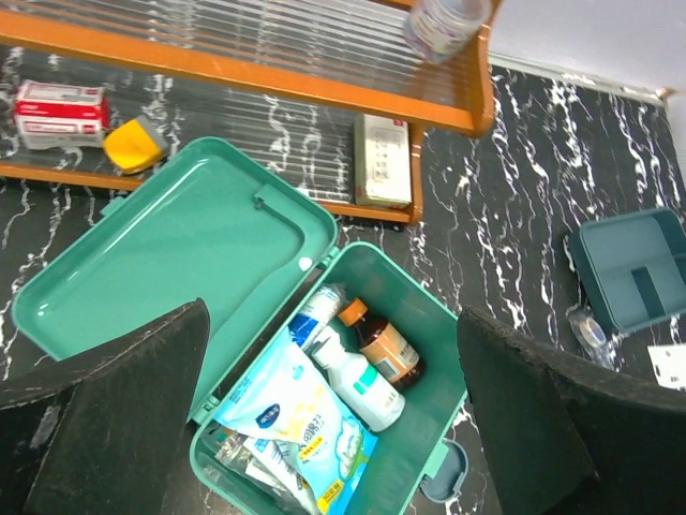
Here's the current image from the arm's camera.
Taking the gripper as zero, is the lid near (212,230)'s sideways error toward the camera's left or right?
left
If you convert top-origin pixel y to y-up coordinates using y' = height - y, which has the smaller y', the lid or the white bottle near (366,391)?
the white bottle
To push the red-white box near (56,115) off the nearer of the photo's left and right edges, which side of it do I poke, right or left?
right
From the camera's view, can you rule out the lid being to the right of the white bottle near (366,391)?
yes
